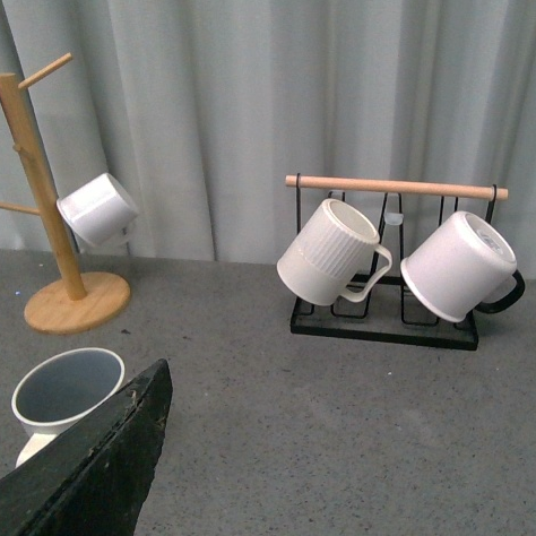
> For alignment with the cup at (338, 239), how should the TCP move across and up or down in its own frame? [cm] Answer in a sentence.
In the end effector's frame, pointing the fingers straight at the cup at (338, 239) calls for a shift of 2.0 cm to the right and 13.6 cm down.
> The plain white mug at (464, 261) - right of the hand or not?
yes
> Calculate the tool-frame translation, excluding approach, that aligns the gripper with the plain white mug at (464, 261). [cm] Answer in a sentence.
The alignment correction needed for the plain white mug at (464, 261) in the tool frame is 14.4 cm to the right and 14.7 cm down.
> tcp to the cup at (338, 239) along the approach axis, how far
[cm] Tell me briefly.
Around 34.3 cm to go.
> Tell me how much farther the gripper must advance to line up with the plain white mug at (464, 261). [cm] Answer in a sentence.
The plain white mug at (464, 261) is 31.6 cm ahead.
